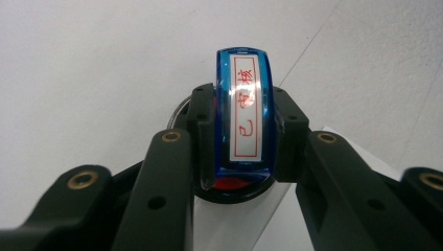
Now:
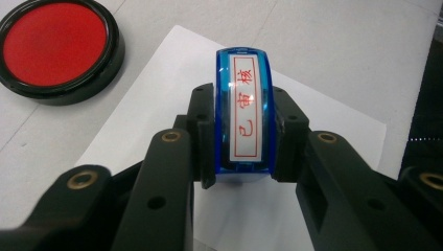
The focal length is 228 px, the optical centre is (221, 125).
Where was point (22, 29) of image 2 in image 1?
hidden
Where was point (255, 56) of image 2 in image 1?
moved
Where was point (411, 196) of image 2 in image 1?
on the gripper
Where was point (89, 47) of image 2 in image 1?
hidden
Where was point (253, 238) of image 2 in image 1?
out of view
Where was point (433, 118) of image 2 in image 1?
out of view
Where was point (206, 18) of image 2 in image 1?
[355, 121]
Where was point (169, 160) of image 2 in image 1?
on the gripper
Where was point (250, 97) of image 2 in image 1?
moved
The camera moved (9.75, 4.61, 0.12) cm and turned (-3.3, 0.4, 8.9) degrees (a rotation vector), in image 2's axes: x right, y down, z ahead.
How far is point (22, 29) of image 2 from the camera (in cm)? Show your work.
Match in image 1: hidden, so can't triangulate
Estimated depth ≈ 12.9 cm
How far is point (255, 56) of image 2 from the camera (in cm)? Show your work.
Match in image 1: it moved, so can't triangulate
Estimated depth ≈ 9.5 cm
